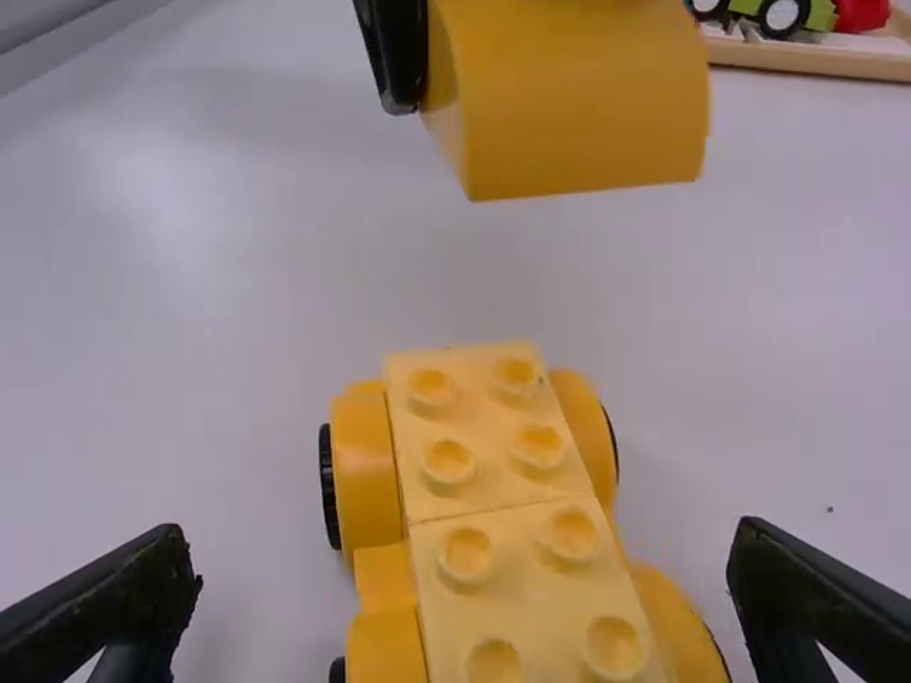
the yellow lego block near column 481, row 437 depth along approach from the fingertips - 1.4 centimeters.
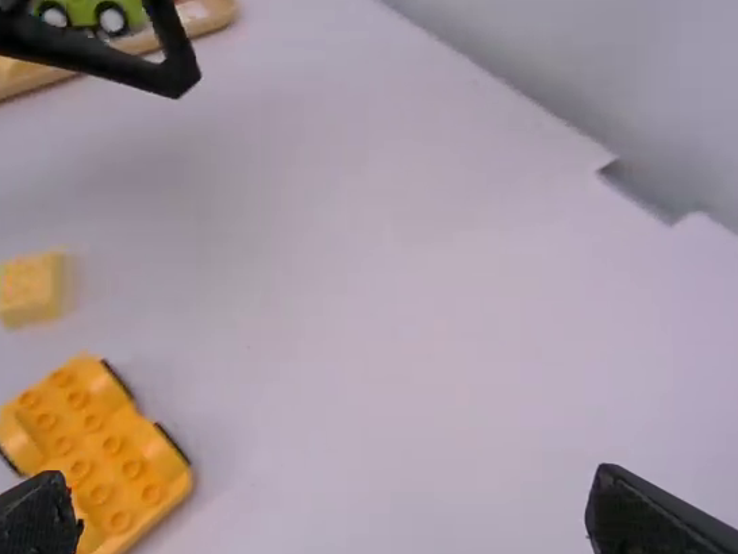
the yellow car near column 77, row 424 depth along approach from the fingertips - 12.9 centimeters.
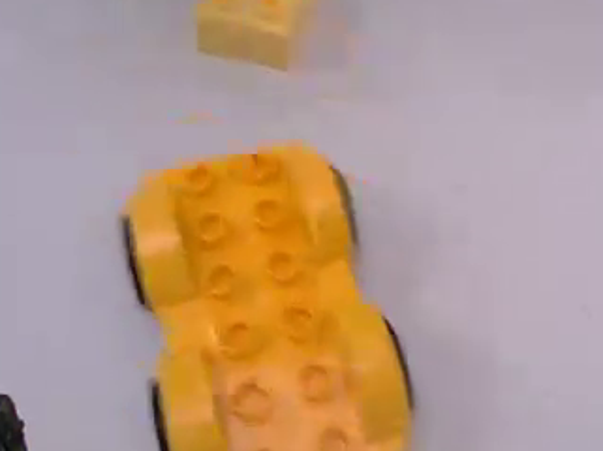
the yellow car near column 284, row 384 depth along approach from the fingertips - 6.8 centimeters.
